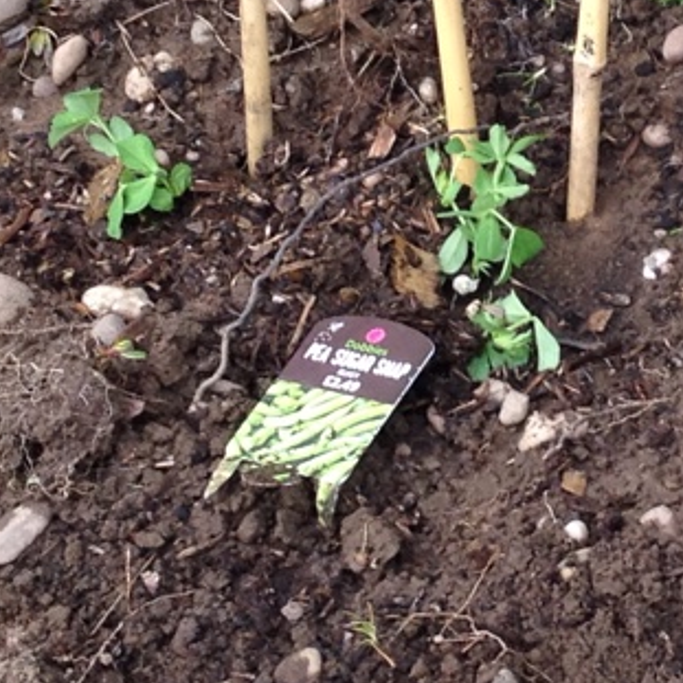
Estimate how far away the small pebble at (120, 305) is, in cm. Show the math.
Edge pixels: (81, 299), (152, 305)
Physical size ≈ 9.3 cm
Size in pixels = √((152 − 81)² + (305 − 299)²) = 71 px
Focal length ≈ 1930 px
Depth = focal length × physical size ÷ size in pixels = 1930 × 9.3 ÷ 71 = 252.8 cm
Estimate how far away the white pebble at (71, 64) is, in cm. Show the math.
Edge pixels: (85, 37), (52, 82)
Physical size ≈ 8.3 cm
Size in pixels = √((85 − 52)² + (82 − 37)²) = 56 px
Depth = focal length × physical size ÷ size in pixels = 1930 × 8.3 ÷ 56 = 286.1 cm
